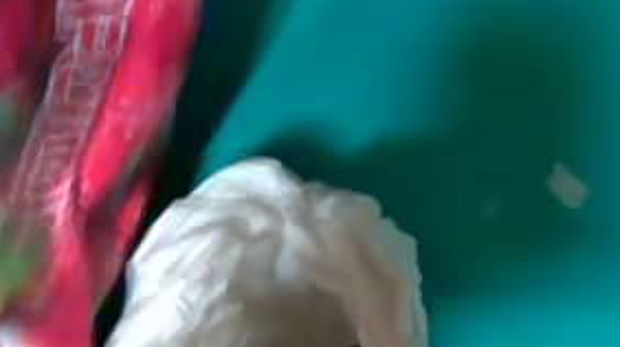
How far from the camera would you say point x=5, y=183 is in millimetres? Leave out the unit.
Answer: 80
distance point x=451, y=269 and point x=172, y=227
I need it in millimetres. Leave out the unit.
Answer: 44
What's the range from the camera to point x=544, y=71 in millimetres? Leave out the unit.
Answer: 104
